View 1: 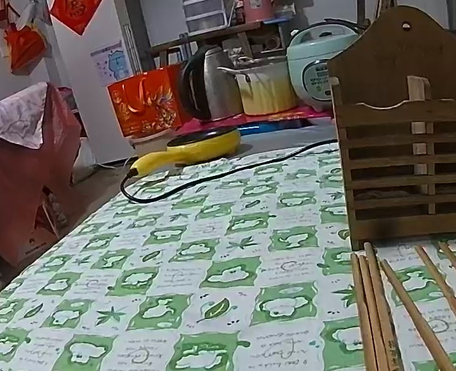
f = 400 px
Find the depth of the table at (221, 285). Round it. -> 30 cm.
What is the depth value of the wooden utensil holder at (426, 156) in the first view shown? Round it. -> 27 cm.
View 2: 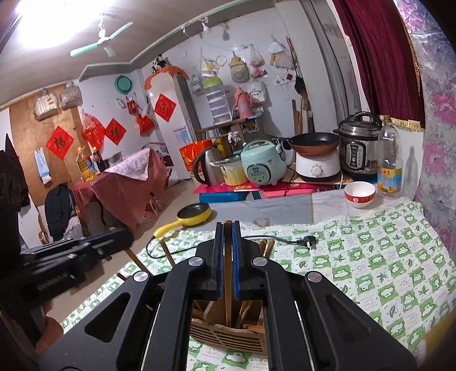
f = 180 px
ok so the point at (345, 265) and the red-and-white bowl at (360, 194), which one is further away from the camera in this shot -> The red-and-white bowl at (360, 194).
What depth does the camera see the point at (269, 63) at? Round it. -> 181 cm.
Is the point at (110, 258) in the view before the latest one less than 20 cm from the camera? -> No.
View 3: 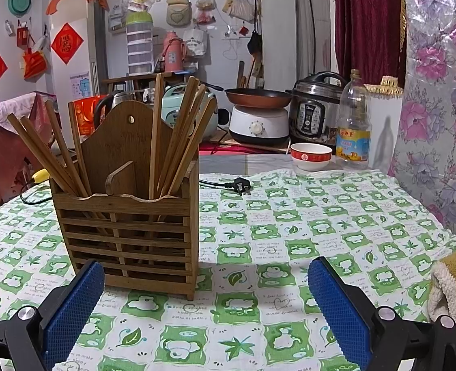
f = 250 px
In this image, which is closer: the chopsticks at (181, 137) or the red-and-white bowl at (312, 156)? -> The chopsticks.
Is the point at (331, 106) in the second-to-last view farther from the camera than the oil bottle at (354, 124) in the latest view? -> Yes.
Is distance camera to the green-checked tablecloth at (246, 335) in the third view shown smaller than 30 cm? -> Yes.
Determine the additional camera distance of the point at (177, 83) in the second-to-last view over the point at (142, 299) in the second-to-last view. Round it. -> 205 cm.
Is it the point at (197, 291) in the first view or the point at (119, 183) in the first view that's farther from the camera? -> The point at (119, 183) in the first view.
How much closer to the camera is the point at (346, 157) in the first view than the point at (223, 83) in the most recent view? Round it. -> 202 cm.
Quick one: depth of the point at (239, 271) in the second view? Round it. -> 7 cm.
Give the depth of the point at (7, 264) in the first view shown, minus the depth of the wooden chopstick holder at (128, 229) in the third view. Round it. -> 137 cm.
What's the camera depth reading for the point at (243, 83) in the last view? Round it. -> 225 cm.
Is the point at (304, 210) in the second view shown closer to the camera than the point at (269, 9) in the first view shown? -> Yes.
